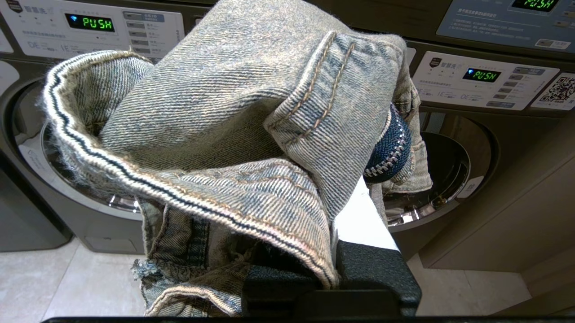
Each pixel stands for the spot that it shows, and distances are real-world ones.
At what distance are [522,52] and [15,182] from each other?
1294 mm

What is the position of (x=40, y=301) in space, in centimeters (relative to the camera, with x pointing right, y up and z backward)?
(-86.8, -48.6, -102.3)

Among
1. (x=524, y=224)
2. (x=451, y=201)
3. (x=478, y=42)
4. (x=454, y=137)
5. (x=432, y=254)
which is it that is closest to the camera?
(x=478, y=42)

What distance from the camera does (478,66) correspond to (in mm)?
555

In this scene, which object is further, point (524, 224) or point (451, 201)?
point (524, 224)

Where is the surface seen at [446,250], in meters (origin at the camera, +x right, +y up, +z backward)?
(0.649, -0.363, -1.212)

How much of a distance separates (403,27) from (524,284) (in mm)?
1534

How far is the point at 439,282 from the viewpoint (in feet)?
4.368

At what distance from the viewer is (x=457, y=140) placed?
2.404 ft

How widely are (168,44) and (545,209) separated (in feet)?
4.027

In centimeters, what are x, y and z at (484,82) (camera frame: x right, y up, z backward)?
(38.7, 15.9, -58.3)

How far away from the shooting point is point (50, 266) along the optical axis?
43.20 inches

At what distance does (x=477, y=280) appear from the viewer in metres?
1.373

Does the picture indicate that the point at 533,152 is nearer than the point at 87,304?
Yes

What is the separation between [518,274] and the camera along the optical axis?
1.429 meters

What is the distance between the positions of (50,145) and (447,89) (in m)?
0.890

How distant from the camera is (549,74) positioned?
1.906 ft

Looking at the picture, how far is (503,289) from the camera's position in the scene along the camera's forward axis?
137.3cm

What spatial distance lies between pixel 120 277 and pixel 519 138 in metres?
1.365

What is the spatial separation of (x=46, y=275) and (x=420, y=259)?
4.990 feet

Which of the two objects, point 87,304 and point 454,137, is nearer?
point 454,137

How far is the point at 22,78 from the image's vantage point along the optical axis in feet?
1.825

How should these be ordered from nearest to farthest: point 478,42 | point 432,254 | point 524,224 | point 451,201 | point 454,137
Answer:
point 478,42 < point 454,137 < point 451,201 < point 524,224 < point 432,254
